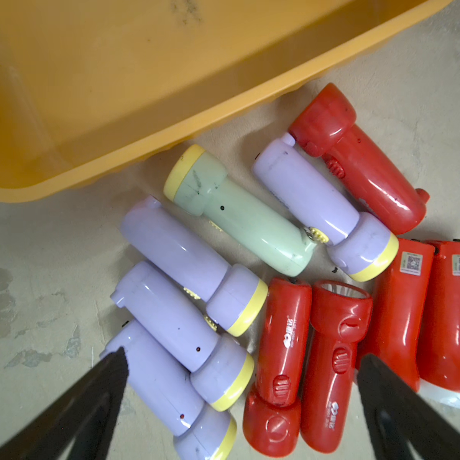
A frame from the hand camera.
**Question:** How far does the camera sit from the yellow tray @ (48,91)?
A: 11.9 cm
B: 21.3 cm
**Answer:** B: 21.3 cm

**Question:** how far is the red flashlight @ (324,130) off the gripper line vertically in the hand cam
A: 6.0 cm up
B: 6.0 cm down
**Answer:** A: 6.0 cm up

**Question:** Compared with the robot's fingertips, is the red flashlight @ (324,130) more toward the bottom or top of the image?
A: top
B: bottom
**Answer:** A: top

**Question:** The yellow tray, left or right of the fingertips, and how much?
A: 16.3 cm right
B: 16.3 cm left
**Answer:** B: 16.3 cm left

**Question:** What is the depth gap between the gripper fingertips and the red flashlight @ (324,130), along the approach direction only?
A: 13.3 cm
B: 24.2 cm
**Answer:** A: 13.3 cm

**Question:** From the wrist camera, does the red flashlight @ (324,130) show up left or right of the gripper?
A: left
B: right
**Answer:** B: right

